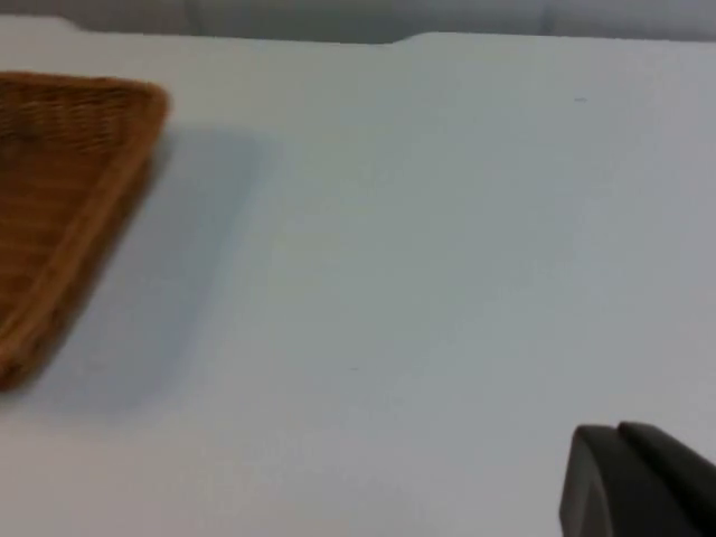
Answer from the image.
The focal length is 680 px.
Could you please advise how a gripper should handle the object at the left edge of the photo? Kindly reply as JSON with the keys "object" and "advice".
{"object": "brown woven basket", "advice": "Grip the raised rim gently and keep the basket level while lifting, so the weave isn't crushed."}
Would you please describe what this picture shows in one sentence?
A brown woven basket is partly visible at the left of a mostly empty, pale surface, with a dark gripper part in the lower right corner.
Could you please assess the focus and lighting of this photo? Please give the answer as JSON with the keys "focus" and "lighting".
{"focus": "soft and slightly blurry", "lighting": "diffuse, with soft shadows"}
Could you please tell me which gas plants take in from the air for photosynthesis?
Carbon dioxide
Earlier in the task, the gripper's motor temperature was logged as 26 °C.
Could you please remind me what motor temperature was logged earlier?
26 °C
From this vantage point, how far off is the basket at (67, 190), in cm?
57.8cm
